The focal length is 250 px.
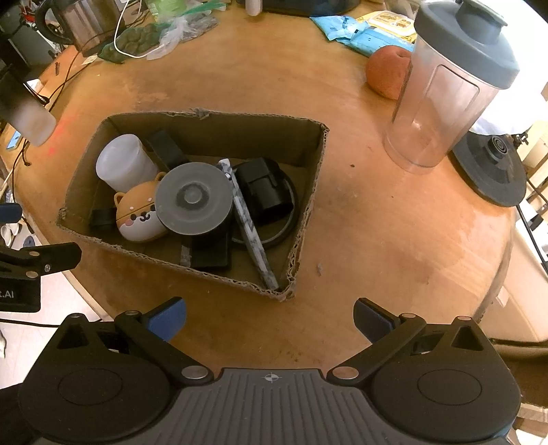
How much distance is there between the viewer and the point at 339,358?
0.203 m

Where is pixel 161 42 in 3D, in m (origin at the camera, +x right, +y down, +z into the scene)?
(-0.214, -0.383, 0.361)

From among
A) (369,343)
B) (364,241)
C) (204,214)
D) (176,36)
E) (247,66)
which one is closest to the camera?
(204,214)

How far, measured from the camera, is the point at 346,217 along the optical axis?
0.786ft

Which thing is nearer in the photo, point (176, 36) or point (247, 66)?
point (247, 66)

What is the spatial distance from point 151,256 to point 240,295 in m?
0.098

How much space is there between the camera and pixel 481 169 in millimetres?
227

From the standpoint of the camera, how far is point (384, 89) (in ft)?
0.863

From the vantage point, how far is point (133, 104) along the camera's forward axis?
0.318 m

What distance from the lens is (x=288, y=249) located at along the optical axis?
227mm

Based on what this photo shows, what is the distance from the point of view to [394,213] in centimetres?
23.7

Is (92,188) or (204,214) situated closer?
(204,214)

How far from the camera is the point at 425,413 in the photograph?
38 millimetres

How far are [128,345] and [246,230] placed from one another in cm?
14.4

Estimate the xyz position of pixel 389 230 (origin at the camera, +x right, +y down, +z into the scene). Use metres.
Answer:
(0.116, -0.008, 0.232)

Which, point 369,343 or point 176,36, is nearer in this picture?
point 369,343

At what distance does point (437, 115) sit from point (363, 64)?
8.47 inches

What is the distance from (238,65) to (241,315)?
1.130 feet

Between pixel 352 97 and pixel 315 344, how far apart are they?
0.962ft

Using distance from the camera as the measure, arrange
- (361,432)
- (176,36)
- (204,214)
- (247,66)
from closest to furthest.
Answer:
(361,432) < (204,214) < (247,66) < (176,36)

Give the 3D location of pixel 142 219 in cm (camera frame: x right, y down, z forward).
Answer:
(-11.2, -1.7, 20.6)

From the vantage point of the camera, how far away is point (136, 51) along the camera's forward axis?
1.197ft

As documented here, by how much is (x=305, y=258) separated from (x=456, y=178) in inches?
8.26
